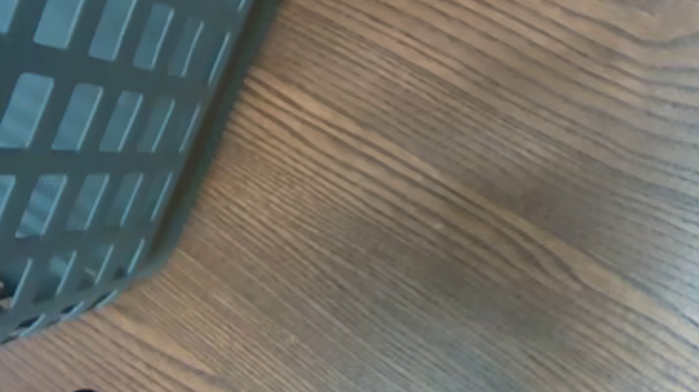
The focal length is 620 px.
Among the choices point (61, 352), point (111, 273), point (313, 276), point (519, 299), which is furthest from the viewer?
point (61, 352)

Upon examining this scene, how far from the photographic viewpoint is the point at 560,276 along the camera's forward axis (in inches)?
11.15

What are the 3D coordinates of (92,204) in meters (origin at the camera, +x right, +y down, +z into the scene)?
(-0.105, 0.004, 0.269)

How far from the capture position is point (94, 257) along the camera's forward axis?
11.43 inches

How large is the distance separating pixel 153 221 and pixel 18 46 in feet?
0.460

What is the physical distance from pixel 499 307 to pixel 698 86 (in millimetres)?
137

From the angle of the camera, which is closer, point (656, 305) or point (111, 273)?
point (656, 305)

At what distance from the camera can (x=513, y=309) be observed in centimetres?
29.2

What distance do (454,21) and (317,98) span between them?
0.268 feet

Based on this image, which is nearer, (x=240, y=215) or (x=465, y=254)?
(x=465, y=254)

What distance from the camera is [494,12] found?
0.296m

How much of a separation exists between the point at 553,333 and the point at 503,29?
0.488 feet

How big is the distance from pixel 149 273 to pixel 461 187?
17.7 cm

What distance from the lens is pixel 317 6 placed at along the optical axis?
0.332 meters

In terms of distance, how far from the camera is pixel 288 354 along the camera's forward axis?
0.339 m

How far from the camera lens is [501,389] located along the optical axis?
0.294m

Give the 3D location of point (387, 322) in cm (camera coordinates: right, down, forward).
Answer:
(2.0, 6.5, 31.7)

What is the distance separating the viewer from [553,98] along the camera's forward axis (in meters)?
0.285

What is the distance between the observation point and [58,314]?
292mm

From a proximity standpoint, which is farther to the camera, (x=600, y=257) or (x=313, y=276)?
(x=313, y=276)

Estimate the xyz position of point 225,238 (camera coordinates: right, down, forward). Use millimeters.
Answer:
(-67, 24, 354)

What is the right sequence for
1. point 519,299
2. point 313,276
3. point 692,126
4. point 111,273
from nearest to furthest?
point 692,126
point 519,299
point 111,273
point 313,276

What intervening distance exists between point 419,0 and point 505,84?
0.202 feet
